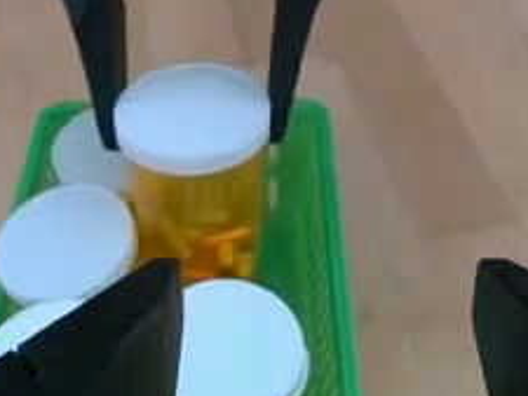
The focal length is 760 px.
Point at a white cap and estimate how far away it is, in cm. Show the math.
Location: (193, 108)
Edges: (116, 119), (268, 119)
Apparent size = 268 - 116 = 152 px
Real size ≈ 4.4 cm
Distance = focal length · real size / apparent size = 760 · 4.4 / 152 = 22.0 cm
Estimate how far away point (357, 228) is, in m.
0.328
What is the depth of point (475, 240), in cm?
32.3
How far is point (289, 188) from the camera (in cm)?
31.9
